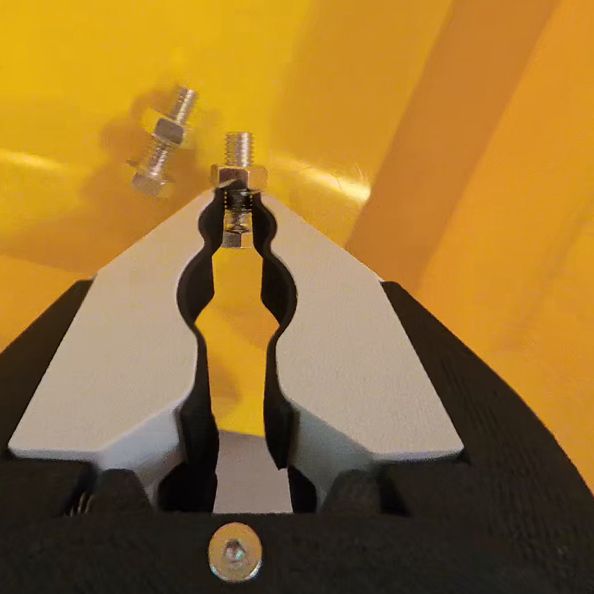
What's the range from the camera to the spot at x=406, y=260?
a: 12.9 in
b: 7.8 in
b
So is the spot at x=163, y=405 further from the camera than 1 in, would you say?
a: Yes
b: No
a
Figure out the depth difference between the spot at x=189, y=346 and the closer spot at x=46, y=526
a: 1.8 in
b: 1.0 in
b
Need depth of the spot at x=246, y=163 from the camera.
a: 10.0 in
b: 5.3 in
b
